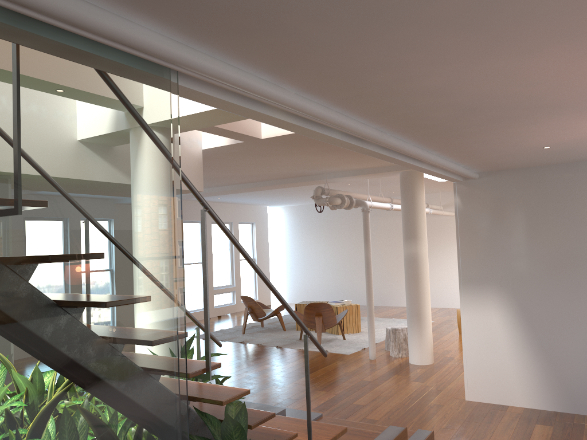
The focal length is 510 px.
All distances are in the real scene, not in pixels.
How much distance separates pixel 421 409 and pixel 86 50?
15.3 ft

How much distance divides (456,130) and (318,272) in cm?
1118

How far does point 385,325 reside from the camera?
395 inches

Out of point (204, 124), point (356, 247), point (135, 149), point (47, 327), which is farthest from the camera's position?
point (356, 247)

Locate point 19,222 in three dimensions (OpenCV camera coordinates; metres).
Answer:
(-0.66, 0.01, 1.23)

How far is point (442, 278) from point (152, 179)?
11.6m

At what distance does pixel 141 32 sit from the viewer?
146cm

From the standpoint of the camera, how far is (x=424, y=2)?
4.67 ft

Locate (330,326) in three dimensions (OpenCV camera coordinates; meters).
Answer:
(0.61, 1.76, 8.39)

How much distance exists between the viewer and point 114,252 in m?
1.46

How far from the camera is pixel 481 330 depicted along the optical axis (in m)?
5.19

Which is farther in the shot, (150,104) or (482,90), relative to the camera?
(482,90)

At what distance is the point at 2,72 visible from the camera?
1219mm

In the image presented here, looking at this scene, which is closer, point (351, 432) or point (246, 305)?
point (351, 432)

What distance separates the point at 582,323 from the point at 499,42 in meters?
3.90

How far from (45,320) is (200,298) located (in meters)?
11.1

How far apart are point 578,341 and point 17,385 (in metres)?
4.89

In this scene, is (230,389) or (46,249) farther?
(230,389)

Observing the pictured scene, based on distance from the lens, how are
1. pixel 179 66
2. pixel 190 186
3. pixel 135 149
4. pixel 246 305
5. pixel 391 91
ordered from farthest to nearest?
pixel 246 305 → pixel 391 91 → pixel 190 186 → pixel 179 66 → pixel 135 149

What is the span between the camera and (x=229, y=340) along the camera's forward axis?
9.18 meters

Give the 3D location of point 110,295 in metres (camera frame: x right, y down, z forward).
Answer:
(-0.52, 0.21, 1.44)

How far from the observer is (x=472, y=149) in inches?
152

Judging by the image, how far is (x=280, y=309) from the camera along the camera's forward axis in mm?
9875
